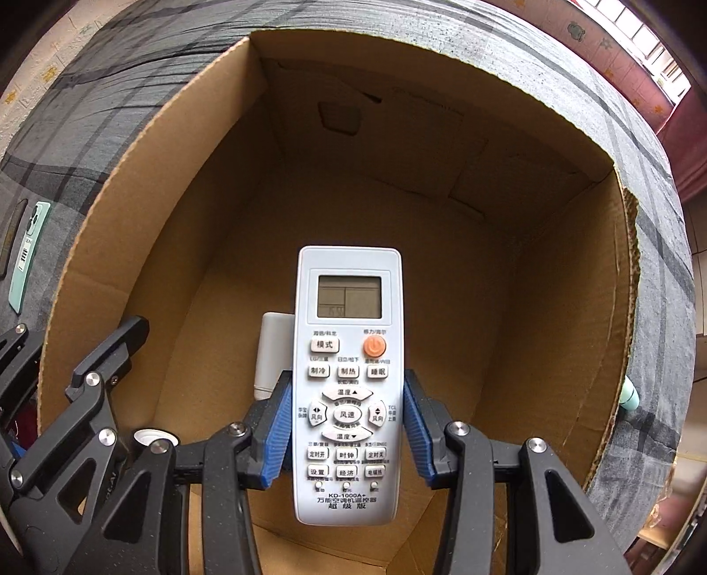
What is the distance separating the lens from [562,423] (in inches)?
3.18

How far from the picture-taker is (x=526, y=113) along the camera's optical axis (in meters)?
0.086

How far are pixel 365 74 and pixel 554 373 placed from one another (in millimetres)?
180

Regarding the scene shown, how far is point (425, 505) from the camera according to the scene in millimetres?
150

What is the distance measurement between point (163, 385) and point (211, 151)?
160 mm

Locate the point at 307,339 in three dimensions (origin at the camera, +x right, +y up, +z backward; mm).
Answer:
(-17, -14, -111)

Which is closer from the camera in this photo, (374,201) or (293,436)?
(293,436)

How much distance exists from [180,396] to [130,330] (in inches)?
3.10

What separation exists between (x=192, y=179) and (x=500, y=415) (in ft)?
0.695

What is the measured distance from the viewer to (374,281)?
118mm

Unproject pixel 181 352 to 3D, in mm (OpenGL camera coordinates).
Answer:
(-118, -32, -165)

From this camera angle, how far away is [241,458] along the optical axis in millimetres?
69

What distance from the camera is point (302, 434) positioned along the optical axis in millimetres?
102

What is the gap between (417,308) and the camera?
0.173 m

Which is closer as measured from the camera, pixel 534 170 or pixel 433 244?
pixel 534 170

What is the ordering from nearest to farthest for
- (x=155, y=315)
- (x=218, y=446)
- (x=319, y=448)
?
(x=218, y=446)
(x=319, y=448)
(x=155, y=315)

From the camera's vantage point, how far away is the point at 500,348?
0.535 feet

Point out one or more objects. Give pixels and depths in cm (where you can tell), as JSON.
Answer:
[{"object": "remote", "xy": [347, 381], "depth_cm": 10.8}, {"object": "open box", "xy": [111, 230]}]
